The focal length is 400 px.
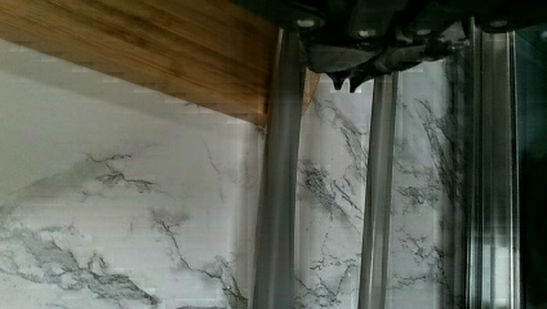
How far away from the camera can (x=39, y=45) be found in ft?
0.551

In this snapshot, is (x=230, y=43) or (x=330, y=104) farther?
(x=330, y=104)

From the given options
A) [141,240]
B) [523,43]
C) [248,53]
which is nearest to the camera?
[141,240]

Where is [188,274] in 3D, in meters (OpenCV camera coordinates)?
(-0.045, 0.062, 0.200)

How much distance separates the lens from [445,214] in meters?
0.308

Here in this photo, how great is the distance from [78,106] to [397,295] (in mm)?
231

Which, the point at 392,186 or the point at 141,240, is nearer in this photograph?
the point at 141,240

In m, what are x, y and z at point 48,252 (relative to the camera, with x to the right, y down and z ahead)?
(-0.097, 0.043, 0.168)

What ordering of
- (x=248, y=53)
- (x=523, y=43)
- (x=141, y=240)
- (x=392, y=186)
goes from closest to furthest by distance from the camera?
(x=141, y=240), (x=248, y=53), (x=392, y=186), (x=523, y=43)

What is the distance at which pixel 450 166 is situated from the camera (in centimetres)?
31.6

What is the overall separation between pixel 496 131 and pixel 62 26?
0.971 ft

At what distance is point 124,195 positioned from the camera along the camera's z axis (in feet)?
0.613

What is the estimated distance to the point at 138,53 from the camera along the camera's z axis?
0.591 ft

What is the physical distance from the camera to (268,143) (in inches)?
7.93

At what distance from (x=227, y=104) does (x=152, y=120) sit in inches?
1.50

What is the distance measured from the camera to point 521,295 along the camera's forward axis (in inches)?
10.95

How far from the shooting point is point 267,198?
0.628 ft

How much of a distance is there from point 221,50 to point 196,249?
0.102 m

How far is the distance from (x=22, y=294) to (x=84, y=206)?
41 mm

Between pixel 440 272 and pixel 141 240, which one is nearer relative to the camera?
pixel 141 240

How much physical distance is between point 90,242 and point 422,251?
22.2 cm

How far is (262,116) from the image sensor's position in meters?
0.218

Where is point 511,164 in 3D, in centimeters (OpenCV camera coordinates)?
(17.2, 1.0, 29.7)
